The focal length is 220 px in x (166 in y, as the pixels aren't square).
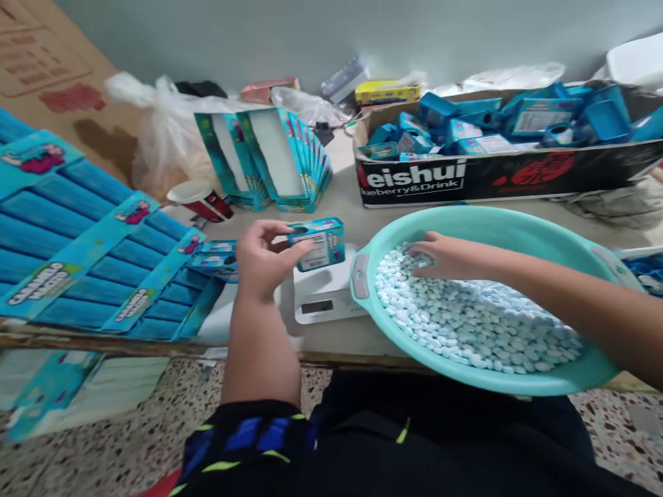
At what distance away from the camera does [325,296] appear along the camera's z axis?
0.381 m

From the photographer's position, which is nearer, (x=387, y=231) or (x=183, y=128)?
(x=387, y=231)

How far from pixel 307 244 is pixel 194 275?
0.257 m

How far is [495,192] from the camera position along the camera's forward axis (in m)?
0.406

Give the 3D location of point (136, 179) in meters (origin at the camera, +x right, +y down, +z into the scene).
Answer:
(-0.560, -0.266, 0.699)

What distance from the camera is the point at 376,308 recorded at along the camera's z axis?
0.265 m

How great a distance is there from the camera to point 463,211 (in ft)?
1.061

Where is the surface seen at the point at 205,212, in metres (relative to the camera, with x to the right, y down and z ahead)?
(-0.300, -0.114, 0.564)

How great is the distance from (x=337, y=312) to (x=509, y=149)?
464mm

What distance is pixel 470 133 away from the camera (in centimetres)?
41.8

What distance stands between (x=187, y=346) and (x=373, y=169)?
0.518 meters

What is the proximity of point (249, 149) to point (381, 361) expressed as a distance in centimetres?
56.6

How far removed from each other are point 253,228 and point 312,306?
0.201m

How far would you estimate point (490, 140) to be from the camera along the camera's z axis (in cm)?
36.2

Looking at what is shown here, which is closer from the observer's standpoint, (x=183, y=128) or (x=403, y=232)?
(x=403, y=232)

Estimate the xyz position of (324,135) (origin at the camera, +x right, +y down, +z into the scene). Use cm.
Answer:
(-2.4, -51.3, 75.2)

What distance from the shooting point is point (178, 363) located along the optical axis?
1.182 m

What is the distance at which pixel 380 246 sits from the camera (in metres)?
0.324

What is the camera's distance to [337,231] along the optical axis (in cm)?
30.4

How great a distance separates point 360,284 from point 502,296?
19.7 cm
